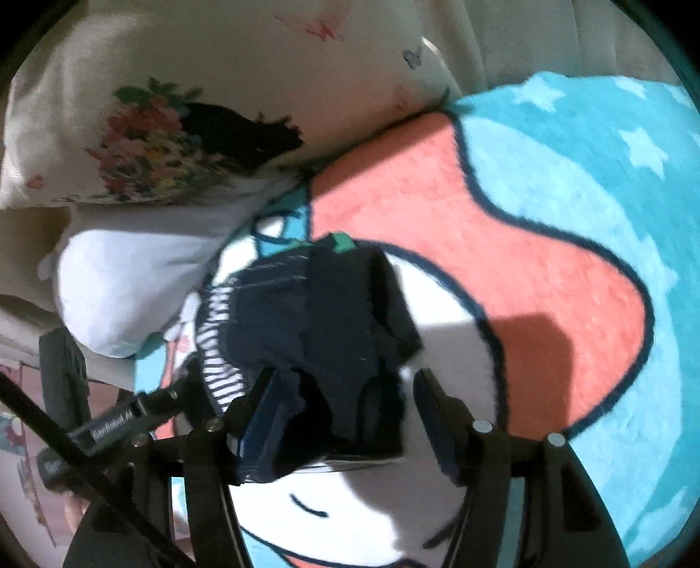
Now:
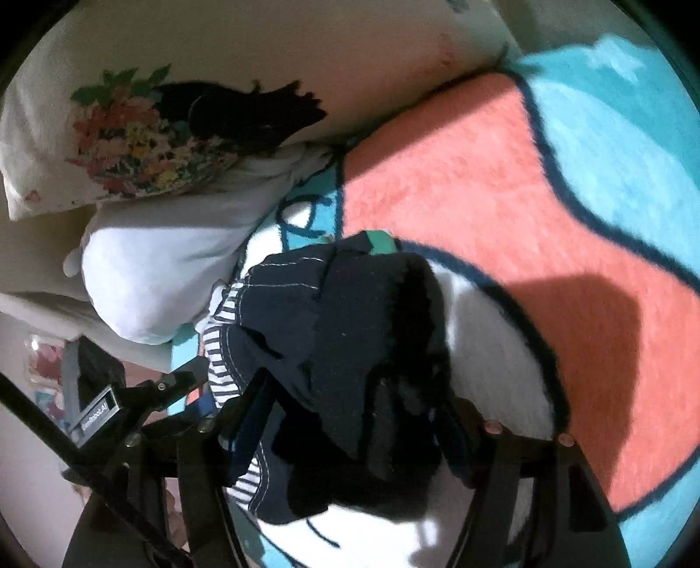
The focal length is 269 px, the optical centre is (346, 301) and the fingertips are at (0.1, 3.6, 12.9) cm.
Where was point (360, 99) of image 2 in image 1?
[330, 133]
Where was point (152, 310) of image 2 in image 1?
[126, 314]
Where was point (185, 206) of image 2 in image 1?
[170, 215]
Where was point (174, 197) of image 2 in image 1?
[160, 206]
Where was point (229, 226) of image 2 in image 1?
[208, 235]
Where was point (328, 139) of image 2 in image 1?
[298, 164]
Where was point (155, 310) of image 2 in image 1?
[130, 315]
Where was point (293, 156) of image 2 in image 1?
[269, 177]
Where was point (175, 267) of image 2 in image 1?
[154, 271]
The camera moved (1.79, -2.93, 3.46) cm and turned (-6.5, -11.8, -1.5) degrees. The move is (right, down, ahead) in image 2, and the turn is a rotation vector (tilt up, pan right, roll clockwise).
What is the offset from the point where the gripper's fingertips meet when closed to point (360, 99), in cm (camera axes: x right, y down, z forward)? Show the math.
In image 1: (330, 133)
Lens distortion: too large to triangulate
Depth: about 12.5 cm
Right of the camera: about 0.8 cm
Down from the camera: about -11.9 cm
From the fingertips = (right, down, depth) - fingertips = (0.8, -11.9, 12.5) - (0.1, 3.6, 12.9) = (0.7, -15.5, -0.4) cm
Would closing now pinch that exact spot? no
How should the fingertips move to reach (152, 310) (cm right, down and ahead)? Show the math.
In image 1: (126, 314)
Lens distortion: too large to triangulate
Depth: about 23.7 cm
Right of the camera: about -21.2 cm
Down from the camera: about 1.0 cm
From the fingertips = (right, down, depth) - fingertips = (-21.2, 1.0, 23.7) - (0.1, 3.6, 12.9) = (-21.3, -2.6, 10.8) cm
Would closing now pinch that exact spot? no
